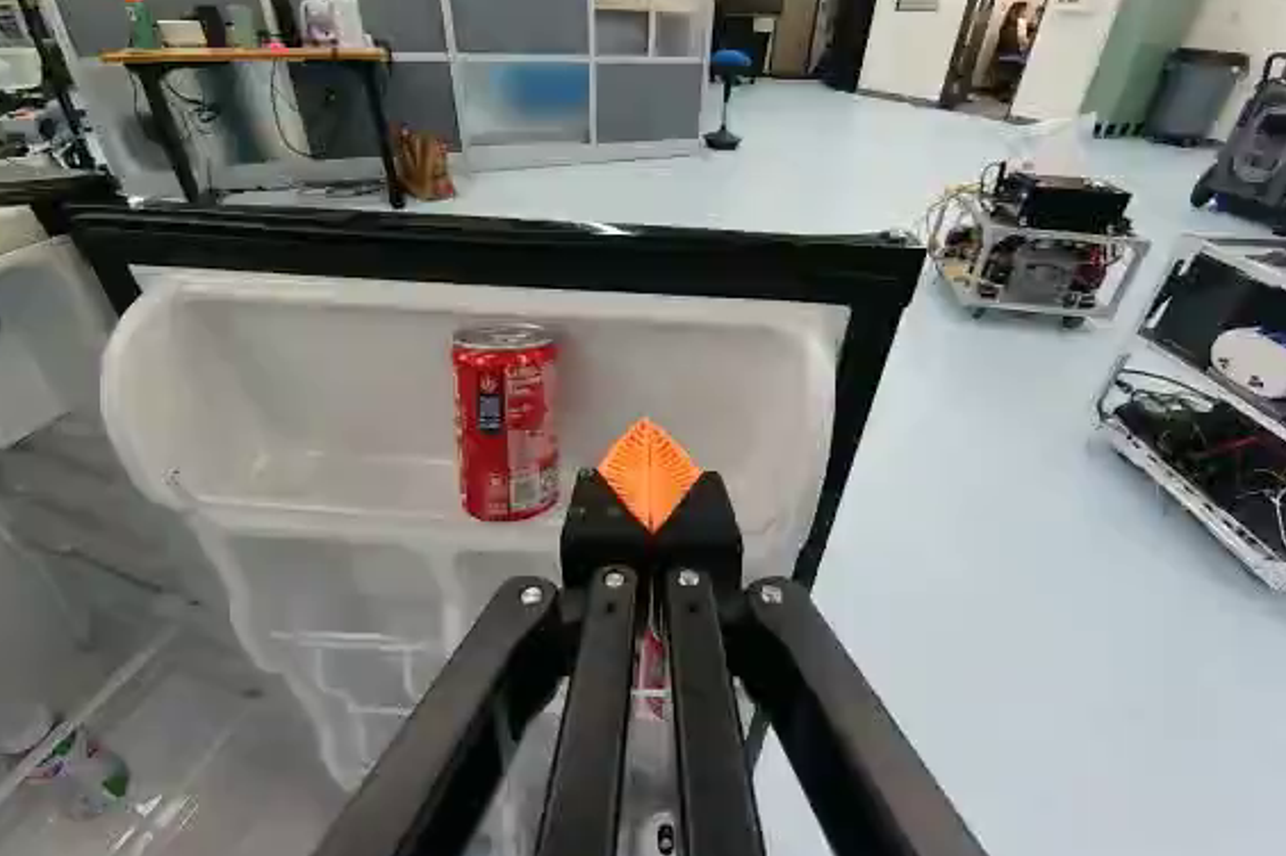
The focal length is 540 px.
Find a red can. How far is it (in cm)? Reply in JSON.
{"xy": [501, 360], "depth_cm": 27.9}
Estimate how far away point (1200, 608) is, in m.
1.03
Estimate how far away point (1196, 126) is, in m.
5.48
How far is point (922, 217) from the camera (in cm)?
302.2
